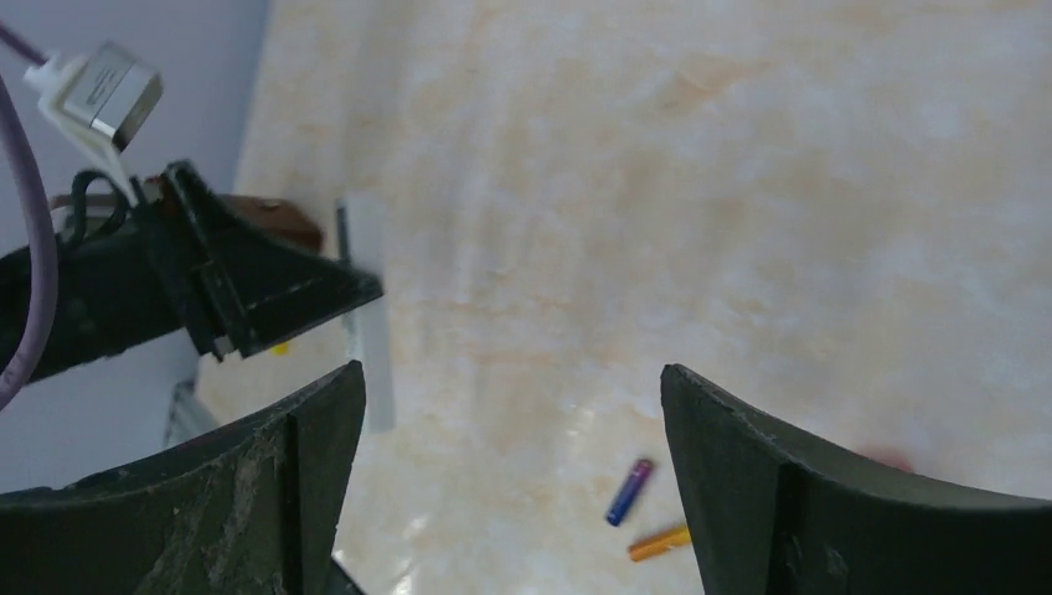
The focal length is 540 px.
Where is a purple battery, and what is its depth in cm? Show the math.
Location: (644, 465)
Opposite edges: (609, 523), (648, 458)
Size in pixels = √((648 − 609)² + (523 − 458)²) = 76 px
Real size ≈ 4.6 cm
Distance = focal length × real size ÷ size in pixels = 540 × 4.6 ÷ 76 = 32.7 cm
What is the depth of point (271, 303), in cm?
27.9
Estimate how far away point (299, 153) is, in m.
0.573
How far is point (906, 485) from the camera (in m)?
0.072
